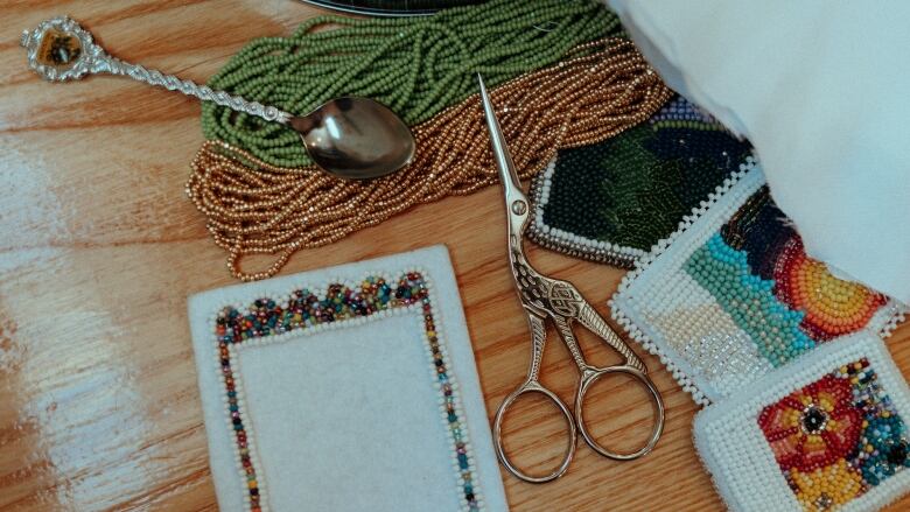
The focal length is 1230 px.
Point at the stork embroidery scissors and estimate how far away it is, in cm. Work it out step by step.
Location: (561, 315)
Opposite edges: (477, 77), (603, 455)
Apparent size = √((603 - 477)² + (455 - 77)²) = 398 px
Real size ≈ 10.5 cm
Depth = focal length · real size / apparent size = 1230 · 10.5 / 398 = 32.4 cm
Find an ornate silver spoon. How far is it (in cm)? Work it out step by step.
Location: (322, 128)
Opposite edges: (21, 41), (413, 156)
Apparent size = √((413 - 21)² + (156 - 41)²) = 409 px
Real size ≈ 10.9 cm
Depth = focal length · real size / apparent size = 1230 · 10.9 / 409 = 32.8 cm
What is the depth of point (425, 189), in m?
0.33
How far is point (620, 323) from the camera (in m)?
0.33
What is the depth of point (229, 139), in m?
0.33
